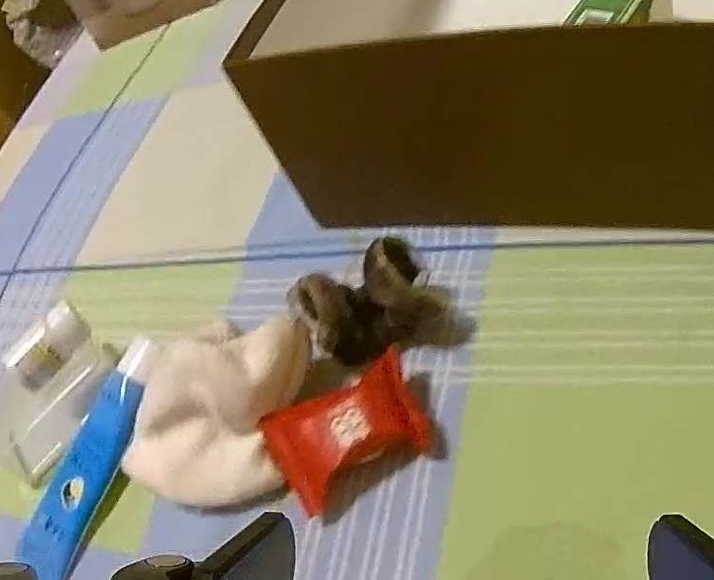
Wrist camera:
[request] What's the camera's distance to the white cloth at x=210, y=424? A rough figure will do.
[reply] 0.30 m
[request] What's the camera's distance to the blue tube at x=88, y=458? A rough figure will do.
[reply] 0.34 m
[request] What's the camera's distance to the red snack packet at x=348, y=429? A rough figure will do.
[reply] 0.28 m
